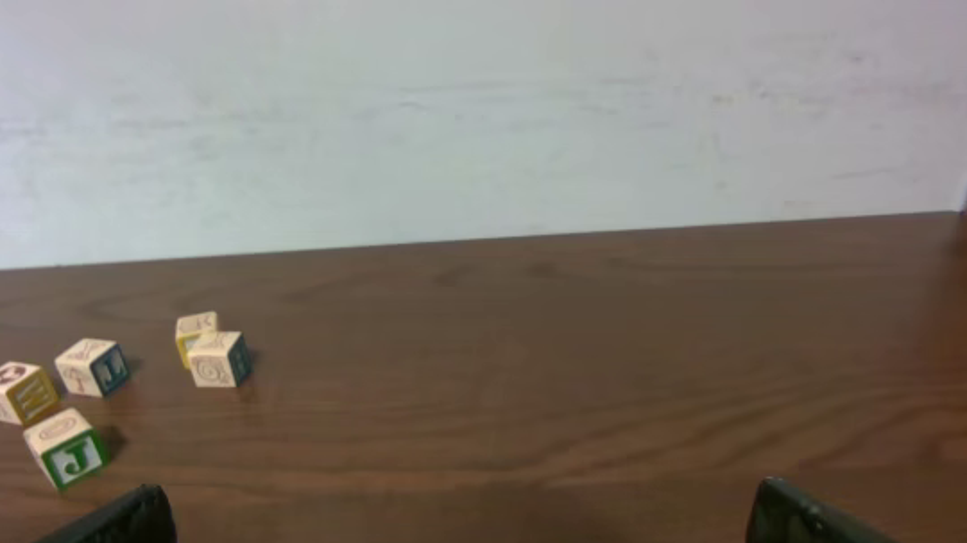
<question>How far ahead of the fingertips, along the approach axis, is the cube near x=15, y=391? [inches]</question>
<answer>about 9.8 in</answer>
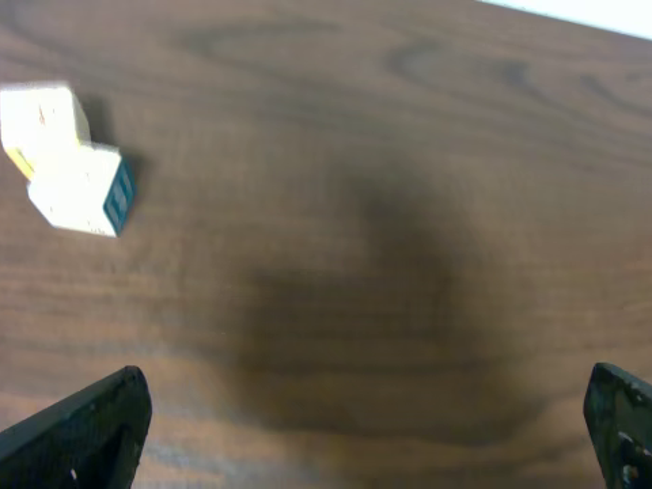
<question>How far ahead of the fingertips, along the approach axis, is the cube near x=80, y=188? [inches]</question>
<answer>about 4.4 in</answer>
